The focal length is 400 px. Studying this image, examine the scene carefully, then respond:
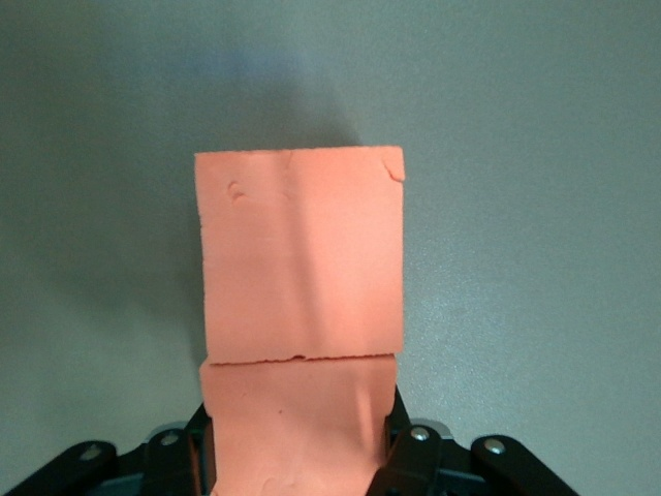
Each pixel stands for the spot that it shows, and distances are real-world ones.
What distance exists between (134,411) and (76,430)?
2.8 centimetres

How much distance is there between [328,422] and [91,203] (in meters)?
0.13

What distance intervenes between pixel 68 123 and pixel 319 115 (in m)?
0.10

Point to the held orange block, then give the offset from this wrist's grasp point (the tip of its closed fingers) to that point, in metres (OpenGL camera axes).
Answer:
[297,430], offset (0.000, 0.005, 0.044)

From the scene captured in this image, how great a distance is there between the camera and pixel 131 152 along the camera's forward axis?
16.8cm

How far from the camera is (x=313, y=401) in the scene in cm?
11.9

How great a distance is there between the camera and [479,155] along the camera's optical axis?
6.77 inches

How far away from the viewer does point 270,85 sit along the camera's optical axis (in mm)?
166

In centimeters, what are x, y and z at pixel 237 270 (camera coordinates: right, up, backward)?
(-2.7, -0.6, -11.4)

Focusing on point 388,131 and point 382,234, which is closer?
point 382,234

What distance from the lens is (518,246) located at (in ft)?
0.58

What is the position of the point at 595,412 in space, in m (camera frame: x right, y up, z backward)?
(0.126, -0.078, -0.189)

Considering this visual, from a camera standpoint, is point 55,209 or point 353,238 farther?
point 55,209

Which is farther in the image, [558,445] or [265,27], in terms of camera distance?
[558,445]

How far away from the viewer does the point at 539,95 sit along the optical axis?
0.17 m

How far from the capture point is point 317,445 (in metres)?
0.12

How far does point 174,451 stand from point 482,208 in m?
0.15

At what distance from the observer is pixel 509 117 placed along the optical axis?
170mm
